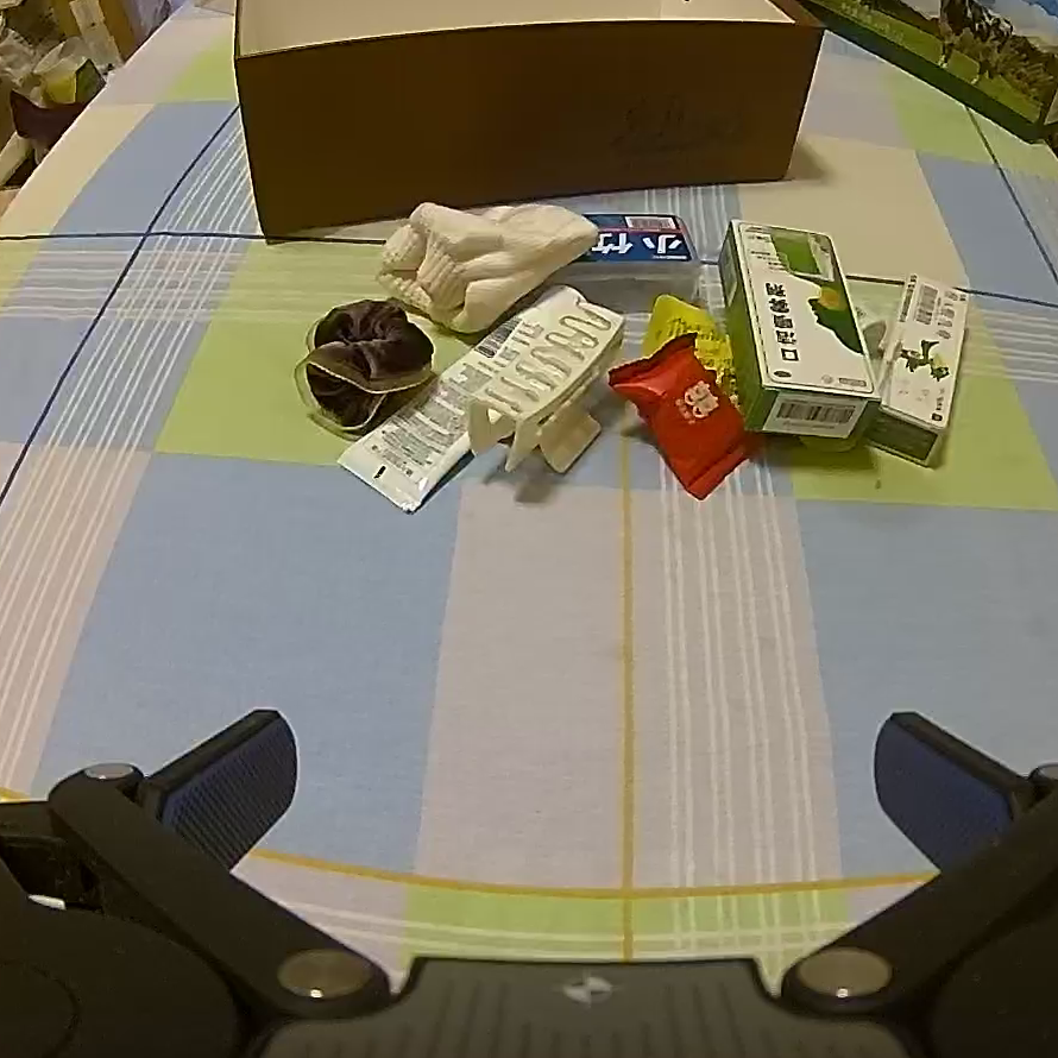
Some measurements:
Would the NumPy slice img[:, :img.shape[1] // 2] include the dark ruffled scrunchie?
yes

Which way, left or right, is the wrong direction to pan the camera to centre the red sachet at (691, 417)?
left

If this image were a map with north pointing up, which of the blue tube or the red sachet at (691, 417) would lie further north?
the blue tube

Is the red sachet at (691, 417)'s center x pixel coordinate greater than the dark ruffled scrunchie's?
yes

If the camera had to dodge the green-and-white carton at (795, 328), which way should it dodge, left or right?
left

